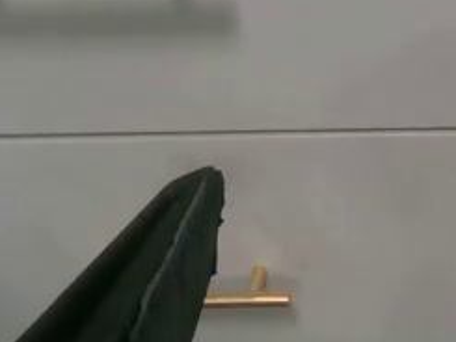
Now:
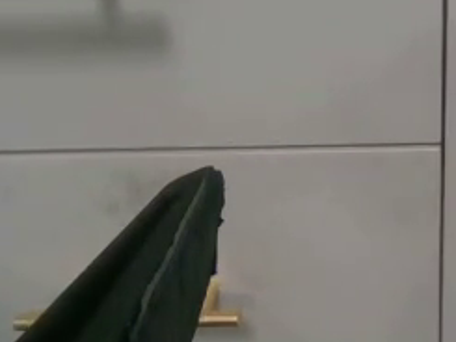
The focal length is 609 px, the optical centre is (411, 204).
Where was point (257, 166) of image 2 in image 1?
[310, 150]
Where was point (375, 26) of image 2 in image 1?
[436, 12]
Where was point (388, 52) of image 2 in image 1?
[447, 37]
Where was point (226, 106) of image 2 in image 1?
[286, 90]
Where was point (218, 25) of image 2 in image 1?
[285, 10]
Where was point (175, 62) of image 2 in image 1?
[240, 46]
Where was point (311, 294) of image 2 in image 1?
[356, 277]
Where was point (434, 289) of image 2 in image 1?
out of view
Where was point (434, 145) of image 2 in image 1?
out of view
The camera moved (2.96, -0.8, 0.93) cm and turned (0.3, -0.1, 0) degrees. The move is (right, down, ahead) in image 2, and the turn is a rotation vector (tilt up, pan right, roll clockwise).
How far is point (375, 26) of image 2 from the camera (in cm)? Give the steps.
In image 1: (436, 12)
Lens distortion: small
Without the rotation = (436, 12) rotated by (-0.3, 0.1, 0) degrees = (437, 15)
Disparity in x = 437 - 375 = 62 px
Pixels from centre = 437 - 411 = 26 px
Depth = (focal length * move right - pixels from centre * move ahead) / disparity = (609 * 2.96 - 26 * 0.93) / 62 = (1802.64 - 24.18) / 62 = 1778.46 / 62 = 28.7 cm
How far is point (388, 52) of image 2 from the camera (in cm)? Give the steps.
In image 1: (447, 37)
Lens distortion: small
Without the rotation = (447, 37) rotated by (-0.3, 0.1, 0) degrees = (448, 40)
Disparity in x = 448 - 388 = 60 px
Pixels from centre = 448 - 411 = 37 px
Depth = (focal length * move right - pixels from centre * move ahead) / disparity = (609 * 2.96 - 37 * 0.93) / 60 = (1802.64 - 34.41) / 60 = 1768.23 / 60 = 29.5 cm
